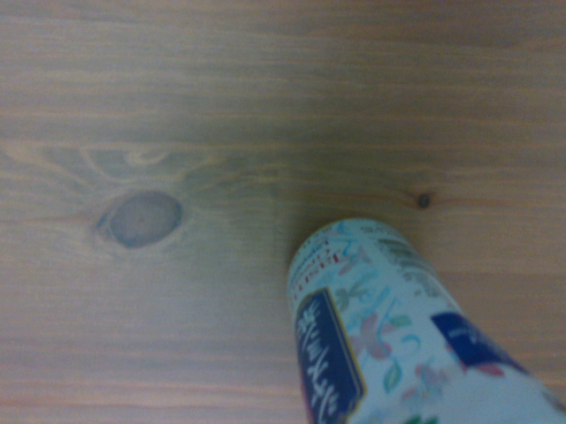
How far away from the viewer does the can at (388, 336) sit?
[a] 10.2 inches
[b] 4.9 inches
b
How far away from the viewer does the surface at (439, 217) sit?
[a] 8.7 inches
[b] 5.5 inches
a
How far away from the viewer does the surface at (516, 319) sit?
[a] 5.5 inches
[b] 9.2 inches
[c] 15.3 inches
b
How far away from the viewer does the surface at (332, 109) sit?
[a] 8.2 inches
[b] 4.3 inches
a
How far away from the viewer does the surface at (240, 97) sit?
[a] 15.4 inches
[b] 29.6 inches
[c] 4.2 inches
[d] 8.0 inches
d
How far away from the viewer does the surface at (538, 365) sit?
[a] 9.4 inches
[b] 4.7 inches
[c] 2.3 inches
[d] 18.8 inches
a
